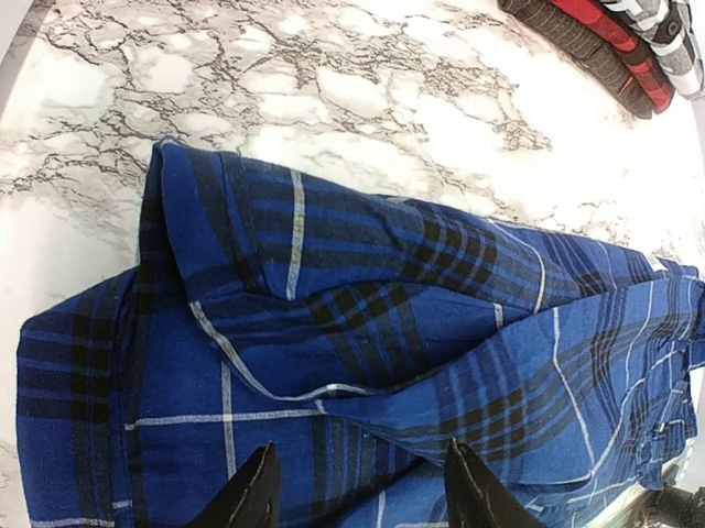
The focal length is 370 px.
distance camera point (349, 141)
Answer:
17.2 cm
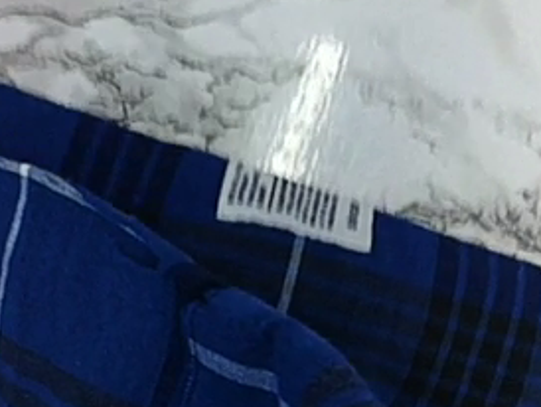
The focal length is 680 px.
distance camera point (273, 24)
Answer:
23.9 cm
